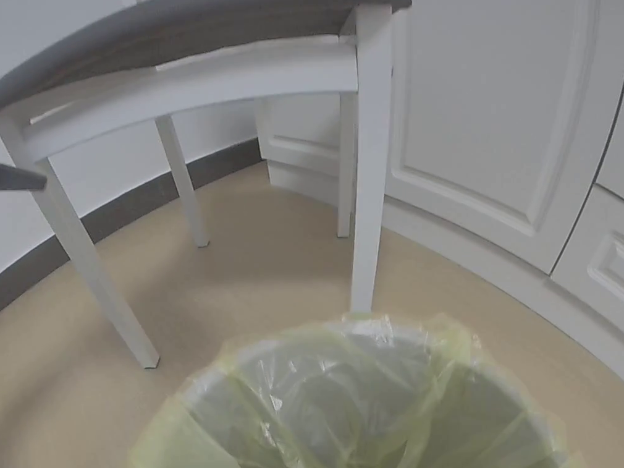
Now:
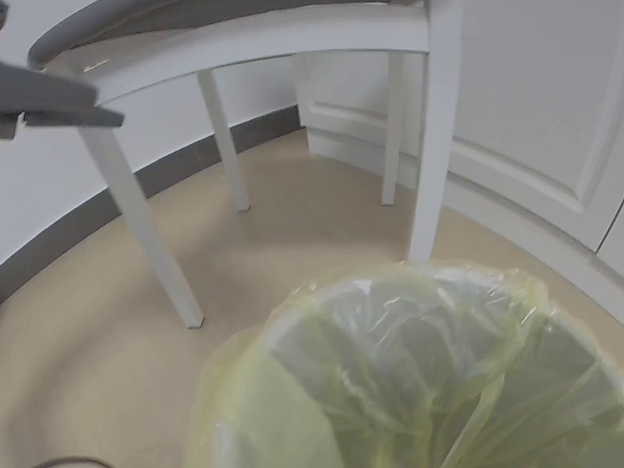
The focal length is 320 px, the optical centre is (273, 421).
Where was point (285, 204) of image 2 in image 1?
[243, 239]
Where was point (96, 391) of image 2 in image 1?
[55, 432]
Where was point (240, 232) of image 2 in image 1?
[197, 268]
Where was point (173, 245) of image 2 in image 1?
[133, 282]
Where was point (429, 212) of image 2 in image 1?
[367, 253]
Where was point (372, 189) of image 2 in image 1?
[328, 221]
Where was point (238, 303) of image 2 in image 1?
[193, 342]
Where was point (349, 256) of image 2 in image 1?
[303, 291]
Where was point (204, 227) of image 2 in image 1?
[164, 263]
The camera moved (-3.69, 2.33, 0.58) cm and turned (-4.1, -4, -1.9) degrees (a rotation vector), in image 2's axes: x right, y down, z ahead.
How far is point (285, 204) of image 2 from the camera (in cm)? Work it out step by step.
Match in image 1: (243, 239)
Lens distortion: too large to triangulate
Depth by eye ~ 65.1 cm
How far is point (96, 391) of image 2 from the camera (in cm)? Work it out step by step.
Match in image 1: (55, 432)
Lens distortion: too large to triangulate
Depth by eye ~ 50.4 cm
